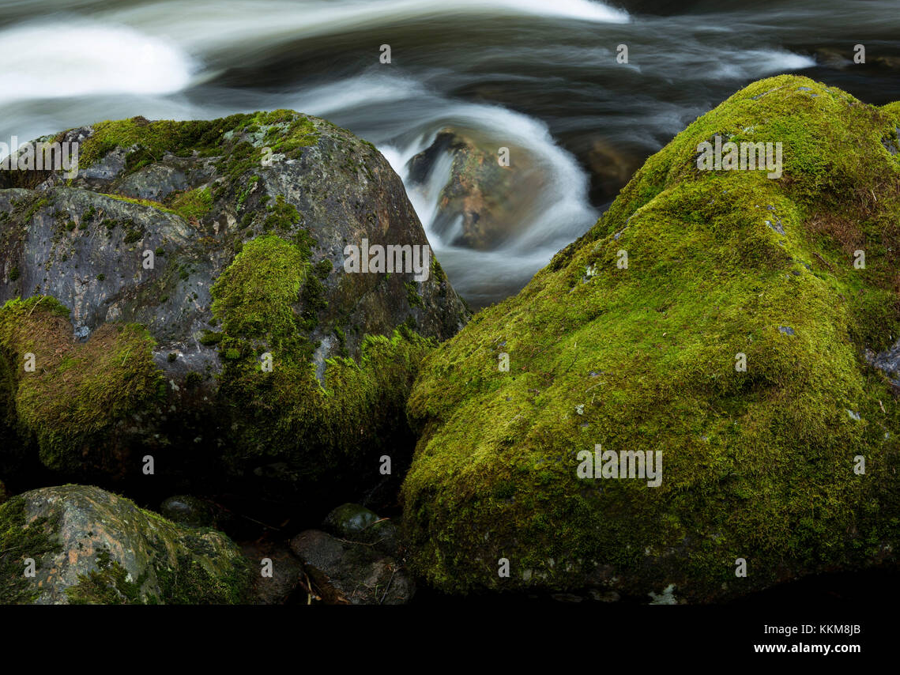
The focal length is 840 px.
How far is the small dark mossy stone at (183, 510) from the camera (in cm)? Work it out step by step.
Edge pixels: (160, 505), (213, 520)
Actual size ≈ 36.3 cm
Size in pixels = √((213 - 160)² + (520 - 505)²) = 55 px
Depth = focal length · actual size / size in pixels = 840 · 36.3 / 55 = 554.4 cm
